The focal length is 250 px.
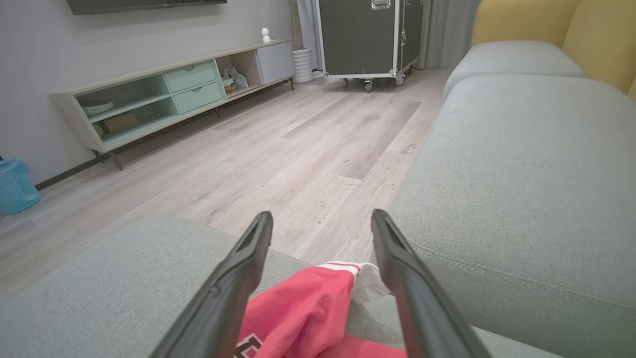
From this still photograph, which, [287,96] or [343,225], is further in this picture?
[287,96]

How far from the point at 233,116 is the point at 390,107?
134.6cm

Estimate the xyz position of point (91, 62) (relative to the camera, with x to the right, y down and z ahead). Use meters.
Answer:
(-1.480, -0.894, 1.526)

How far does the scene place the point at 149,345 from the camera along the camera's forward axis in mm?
240

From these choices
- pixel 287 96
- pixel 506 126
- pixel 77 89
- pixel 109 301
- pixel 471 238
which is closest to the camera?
pixel 109 301

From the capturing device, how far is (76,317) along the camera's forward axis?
0.280 metres

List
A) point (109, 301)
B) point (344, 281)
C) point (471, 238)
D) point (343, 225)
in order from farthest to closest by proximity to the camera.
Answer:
point (343, 225) → point (471, 238) → point (109, 301) → point (344, 281)

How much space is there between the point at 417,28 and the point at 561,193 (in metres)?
2.668

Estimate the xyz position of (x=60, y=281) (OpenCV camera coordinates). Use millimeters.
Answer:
(-369, 118, 336)

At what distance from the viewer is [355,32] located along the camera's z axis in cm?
204.7

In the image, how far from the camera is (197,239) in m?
0.389

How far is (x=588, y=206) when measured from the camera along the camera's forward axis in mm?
338

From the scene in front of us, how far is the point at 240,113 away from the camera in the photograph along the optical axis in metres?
2.235

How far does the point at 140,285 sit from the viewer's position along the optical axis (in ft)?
1.016

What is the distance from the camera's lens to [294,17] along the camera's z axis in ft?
8.665

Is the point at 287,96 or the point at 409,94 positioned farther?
the point at 287,96

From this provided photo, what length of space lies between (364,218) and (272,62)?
210.2 cm

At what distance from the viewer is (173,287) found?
0.302 metres

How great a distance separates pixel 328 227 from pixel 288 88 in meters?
2.403

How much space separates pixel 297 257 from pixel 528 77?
108.5 cm

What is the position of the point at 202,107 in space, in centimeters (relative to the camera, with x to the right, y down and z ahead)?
(-89.7, -71.5, 189.0)

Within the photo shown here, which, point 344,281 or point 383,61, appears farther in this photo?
point 383,61

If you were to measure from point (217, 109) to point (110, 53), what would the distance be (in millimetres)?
814
